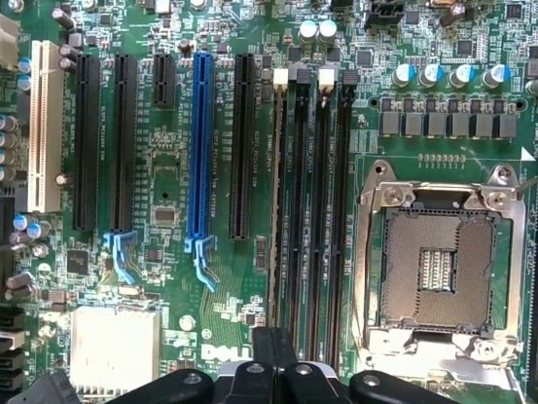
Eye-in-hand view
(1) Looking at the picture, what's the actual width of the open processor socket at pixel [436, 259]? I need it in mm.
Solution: 78 millimetres.
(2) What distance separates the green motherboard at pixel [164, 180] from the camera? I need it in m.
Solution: 0.199 metres.
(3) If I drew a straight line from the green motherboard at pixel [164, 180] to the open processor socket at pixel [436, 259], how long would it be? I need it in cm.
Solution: 14.0 centimetres.
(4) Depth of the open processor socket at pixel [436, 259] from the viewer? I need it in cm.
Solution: 18.3 centimetres.
